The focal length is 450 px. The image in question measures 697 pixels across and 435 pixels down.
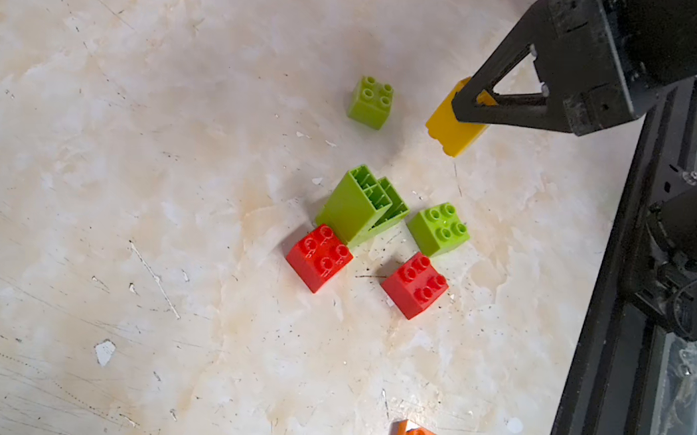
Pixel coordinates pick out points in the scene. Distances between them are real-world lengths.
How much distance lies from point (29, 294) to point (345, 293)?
0.670 feet

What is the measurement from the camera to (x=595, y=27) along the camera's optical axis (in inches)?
9.44

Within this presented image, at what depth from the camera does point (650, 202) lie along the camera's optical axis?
0.52 m

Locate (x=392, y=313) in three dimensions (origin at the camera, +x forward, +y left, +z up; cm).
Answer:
(32.8, -2.8, -6.5)

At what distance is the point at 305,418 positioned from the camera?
0.26m

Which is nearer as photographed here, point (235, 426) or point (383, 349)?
point (235, 426)

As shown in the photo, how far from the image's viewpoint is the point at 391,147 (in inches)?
16.30

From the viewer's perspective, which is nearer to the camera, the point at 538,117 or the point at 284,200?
the point at 538,117

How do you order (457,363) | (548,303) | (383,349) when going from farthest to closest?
(548,303), (457,363), (383,349)

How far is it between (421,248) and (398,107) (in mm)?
141

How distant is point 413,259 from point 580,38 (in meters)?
0.15

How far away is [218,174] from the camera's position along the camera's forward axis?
0.32 m

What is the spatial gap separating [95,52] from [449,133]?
0.890 ft

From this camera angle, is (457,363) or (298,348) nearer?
(298,348)

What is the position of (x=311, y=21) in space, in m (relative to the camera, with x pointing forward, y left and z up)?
(0.455, 0.041, 0.177)

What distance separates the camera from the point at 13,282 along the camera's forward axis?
8.63 inches

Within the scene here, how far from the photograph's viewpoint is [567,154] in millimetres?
518

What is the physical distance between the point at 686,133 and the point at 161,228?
2.056ft

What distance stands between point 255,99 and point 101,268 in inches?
7.42

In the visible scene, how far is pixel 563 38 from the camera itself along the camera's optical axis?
0.833ft

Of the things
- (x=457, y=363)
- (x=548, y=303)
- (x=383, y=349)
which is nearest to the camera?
(x=383, y=349)

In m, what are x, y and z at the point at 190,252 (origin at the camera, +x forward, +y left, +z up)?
(0.280, 0.105, -0.021)

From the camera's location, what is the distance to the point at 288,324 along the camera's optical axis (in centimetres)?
28.7
